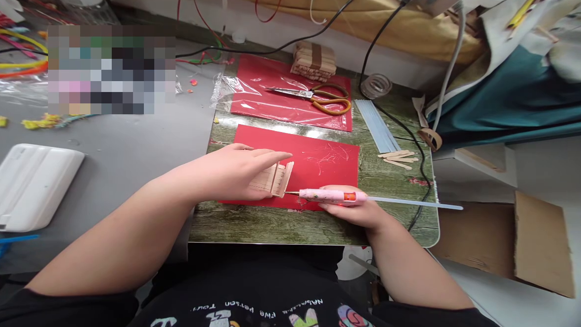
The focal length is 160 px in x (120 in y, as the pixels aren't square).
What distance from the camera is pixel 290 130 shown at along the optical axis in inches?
14.03

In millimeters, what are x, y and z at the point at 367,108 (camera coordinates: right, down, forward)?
(197, -190, 446)

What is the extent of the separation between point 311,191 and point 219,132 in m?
0.230

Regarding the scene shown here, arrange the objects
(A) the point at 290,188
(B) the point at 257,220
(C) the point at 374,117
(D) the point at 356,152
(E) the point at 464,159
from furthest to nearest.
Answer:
1. (E) the point at 464,159
2. (C) the point at 374,117
3. (D) the point at 356,152
4. (A) the point at 290,188
5. (B) the point at 257,220

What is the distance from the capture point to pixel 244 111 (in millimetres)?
323

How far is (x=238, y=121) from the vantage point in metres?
0.317

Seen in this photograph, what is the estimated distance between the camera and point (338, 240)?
0.333 m

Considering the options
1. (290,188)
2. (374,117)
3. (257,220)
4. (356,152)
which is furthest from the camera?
(374,117)

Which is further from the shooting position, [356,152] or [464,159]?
[464,159]

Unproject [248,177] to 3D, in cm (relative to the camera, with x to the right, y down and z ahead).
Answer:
(-5.7, 2.6, 20.2)

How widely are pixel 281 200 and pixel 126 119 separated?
34.4 centimetres

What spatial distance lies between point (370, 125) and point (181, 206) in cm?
47.1

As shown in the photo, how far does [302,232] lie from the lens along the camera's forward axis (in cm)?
31.1

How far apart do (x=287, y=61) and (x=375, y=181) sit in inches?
17.71

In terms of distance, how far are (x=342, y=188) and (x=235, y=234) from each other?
225 millimetres

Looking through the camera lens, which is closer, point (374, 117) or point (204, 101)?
point (204, 101)

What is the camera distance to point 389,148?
44.4cm

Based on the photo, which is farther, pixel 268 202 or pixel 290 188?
pixel 290 188

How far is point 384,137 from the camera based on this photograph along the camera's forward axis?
0.445 meters

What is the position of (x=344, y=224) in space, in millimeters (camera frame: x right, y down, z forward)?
(114, 175, 348)

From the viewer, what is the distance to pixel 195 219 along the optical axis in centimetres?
25.2

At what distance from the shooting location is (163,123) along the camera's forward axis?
266mm

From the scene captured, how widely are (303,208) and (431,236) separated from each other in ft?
1.167
